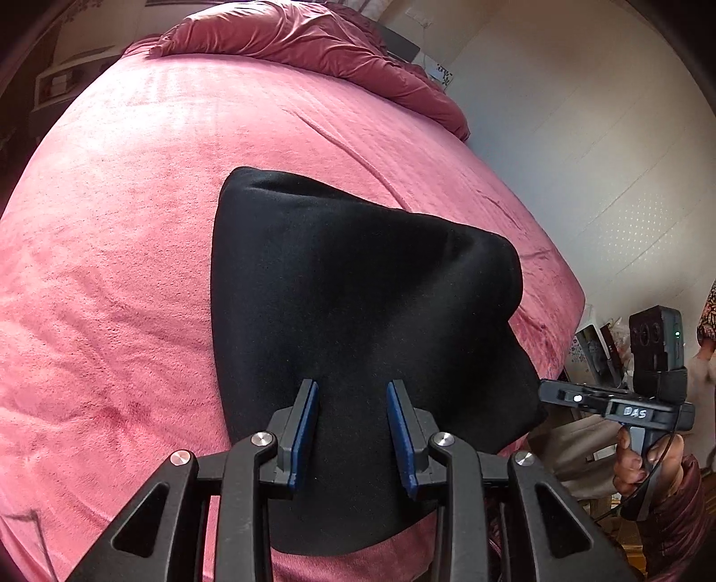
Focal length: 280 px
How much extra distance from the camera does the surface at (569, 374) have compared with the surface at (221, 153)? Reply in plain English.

Relative to the surface at (221, 153), the surface at (569, 374) is further back by 37.1 inches.

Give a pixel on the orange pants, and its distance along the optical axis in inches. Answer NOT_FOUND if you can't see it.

NOT_FOUND

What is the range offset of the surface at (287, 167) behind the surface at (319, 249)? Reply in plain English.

The range offset of the surface at (287, 167) beyond the surface at (319, 249) is 6.0 inches.

